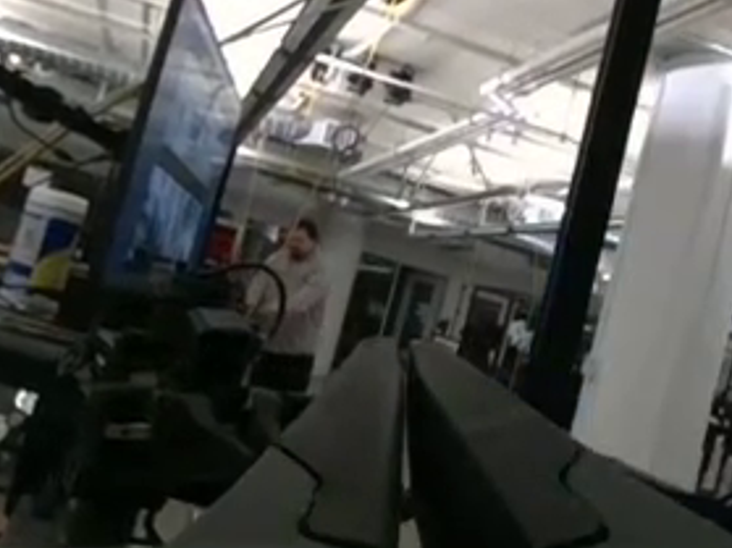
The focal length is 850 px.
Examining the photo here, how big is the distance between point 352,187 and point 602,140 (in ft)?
14.302

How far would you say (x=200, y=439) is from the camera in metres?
0.585

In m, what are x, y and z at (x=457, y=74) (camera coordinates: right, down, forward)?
(0.524, -1.155, 4.890)

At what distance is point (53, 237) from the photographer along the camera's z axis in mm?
1513

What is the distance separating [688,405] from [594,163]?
3353 mm

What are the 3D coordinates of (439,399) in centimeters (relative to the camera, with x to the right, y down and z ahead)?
(0.7, 1.3, 8.8)

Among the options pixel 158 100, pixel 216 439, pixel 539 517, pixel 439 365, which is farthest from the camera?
pixel 158 100

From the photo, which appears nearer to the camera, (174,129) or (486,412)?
(486,412)

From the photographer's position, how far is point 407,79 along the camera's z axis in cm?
488.7

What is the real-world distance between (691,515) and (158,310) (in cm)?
58.1

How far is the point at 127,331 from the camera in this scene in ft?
2.008

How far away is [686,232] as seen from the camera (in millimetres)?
3800

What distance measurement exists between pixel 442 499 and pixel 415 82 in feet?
16.240

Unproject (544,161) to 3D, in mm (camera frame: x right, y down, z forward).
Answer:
(1044, -669, 5037)

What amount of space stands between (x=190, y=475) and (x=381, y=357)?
54.0 cm

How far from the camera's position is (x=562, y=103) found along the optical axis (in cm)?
482.8

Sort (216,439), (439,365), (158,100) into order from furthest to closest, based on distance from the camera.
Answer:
(158,100) → (216,439) → (439,365)

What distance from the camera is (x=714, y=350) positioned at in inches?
150.06

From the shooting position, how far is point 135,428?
60.4cm

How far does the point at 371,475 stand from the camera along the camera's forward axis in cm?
7.0

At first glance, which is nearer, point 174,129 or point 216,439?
point 216,439

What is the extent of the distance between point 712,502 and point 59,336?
82.7 centimetres

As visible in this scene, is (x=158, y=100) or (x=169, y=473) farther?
(x=158, y=100)
